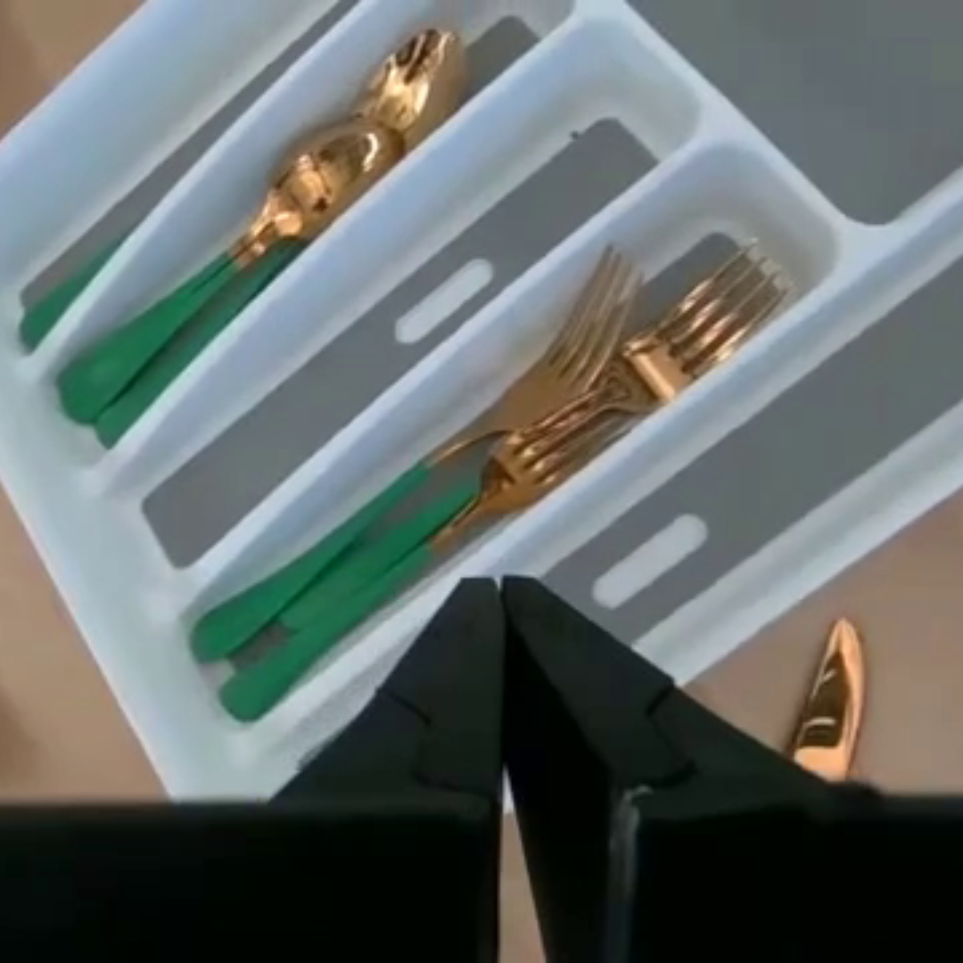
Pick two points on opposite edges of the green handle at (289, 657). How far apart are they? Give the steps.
Real size ~ 8.6 cm
Edges: (228, 713), (404, 556)
Size in pixels = sqrt((404 - 228)**2 + (713 - 556)**2) = 236 px
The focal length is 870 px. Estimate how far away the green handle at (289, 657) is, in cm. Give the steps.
Distance from the camera = focal length * real size / size in pixels = 870 * 8.6 / 236 = 31.7 cm
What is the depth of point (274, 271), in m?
0.337
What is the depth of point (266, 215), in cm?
34.1
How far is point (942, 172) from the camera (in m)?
0.281
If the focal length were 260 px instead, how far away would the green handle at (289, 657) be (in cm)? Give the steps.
Distance from the camera = focal length * real size / size in pixels = 260 * 8.6 / 236 = 9.5 cm
